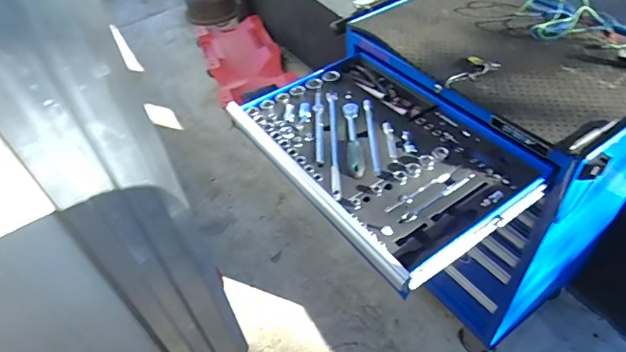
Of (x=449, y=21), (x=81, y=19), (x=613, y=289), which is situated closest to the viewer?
(x=81, y=19)

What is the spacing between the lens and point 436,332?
5.112ft

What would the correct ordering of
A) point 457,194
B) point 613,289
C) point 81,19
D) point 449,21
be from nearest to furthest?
point 81,19, point 457,194, point 449,21, point 613,289

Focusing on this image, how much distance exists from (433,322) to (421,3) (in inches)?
42.61

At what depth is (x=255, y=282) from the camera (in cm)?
189.9

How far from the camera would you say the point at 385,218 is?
82.8 centimetres

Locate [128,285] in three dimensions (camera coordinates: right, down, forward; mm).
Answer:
(-192, 114, 457)

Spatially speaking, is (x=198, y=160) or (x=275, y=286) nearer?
(x=275, y=286)

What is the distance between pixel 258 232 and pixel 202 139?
2.973 ft

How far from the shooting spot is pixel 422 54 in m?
1.129

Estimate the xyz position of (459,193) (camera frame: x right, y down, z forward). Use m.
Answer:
(0.285, 0.034, 0.852)

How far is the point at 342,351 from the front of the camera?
1651 mm

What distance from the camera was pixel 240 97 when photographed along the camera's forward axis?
2696 mm

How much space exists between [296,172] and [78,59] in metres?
0.616

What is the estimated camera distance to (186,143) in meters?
2.665

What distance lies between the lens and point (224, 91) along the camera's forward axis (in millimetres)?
2682

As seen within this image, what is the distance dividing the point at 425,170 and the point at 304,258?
105.2 cm

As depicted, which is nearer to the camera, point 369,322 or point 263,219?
point 369,322

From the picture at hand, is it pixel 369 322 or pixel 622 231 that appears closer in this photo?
pixel 622 231

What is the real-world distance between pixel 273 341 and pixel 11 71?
1.531 metres

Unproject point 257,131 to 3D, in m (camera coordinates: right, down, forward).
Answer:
(-0.127, -0.102, 1.000)

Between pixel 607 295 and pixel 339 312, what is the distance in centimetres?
93.8

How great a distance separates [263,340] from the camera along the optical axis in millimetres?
1657
